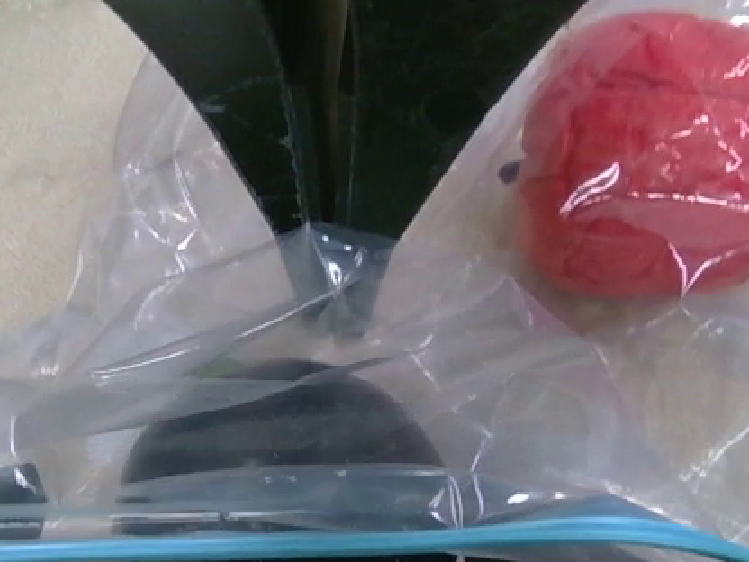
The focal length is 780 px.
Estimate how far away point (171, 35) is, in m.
0.085
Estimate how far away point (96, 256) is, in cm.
22.4
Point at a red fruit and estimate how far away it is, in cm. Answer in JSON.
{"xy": [674, 123], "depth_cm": 15.9}
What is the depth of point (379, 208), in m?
0.115
